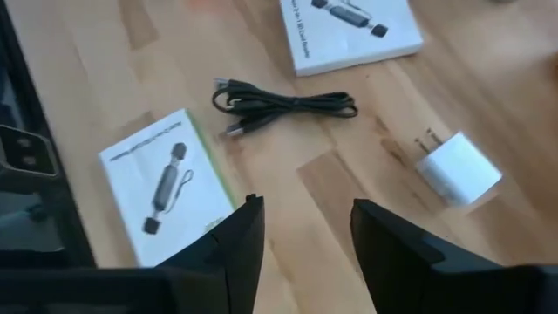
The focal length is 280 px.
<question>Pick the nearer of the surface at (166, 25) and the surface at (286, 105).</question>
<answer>surface at (286, 105)</answer>
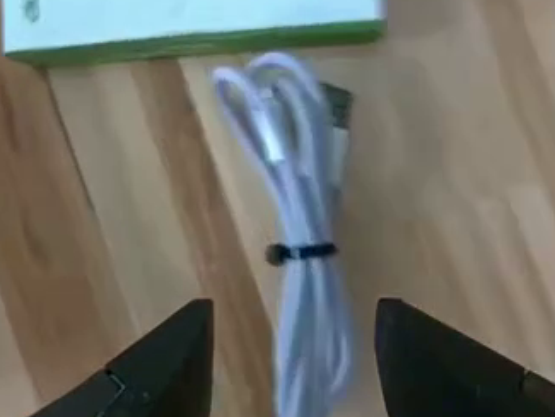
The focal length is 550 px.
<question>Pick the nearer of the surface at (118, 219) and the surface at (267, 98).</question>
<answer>surface at (267, 98)</answer>
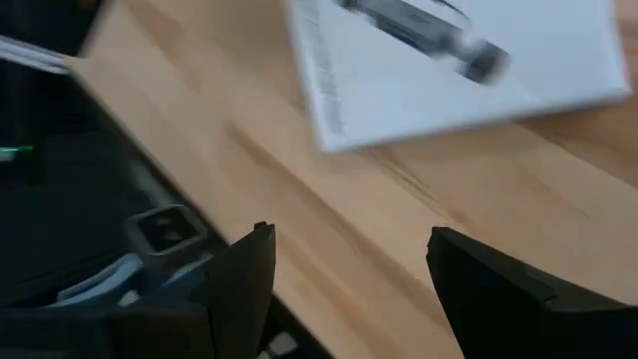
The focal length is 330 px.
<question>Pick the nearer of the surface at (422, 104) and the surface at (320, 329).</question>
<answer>surface at (422, 104)</answer>
